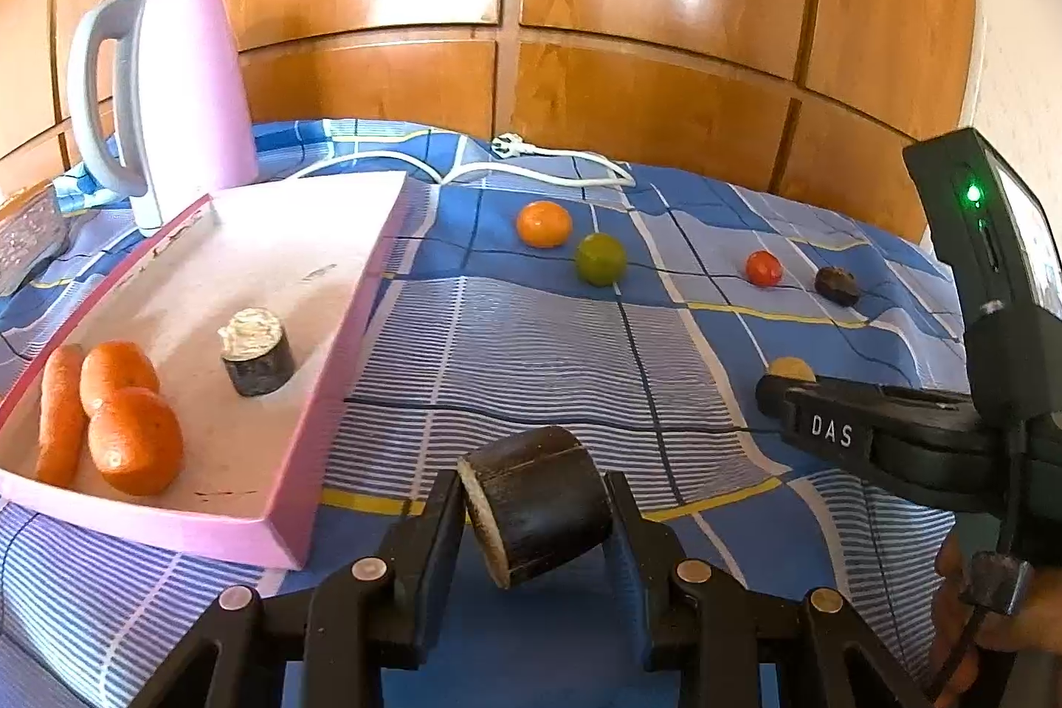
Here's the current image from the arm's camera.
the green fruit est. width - 3.2 centimeters
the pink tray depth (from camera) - 27.6 centimeters
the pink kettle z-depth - 25.5 centimeters
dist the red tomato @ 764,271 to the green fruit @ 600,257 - 13.8 centimeters
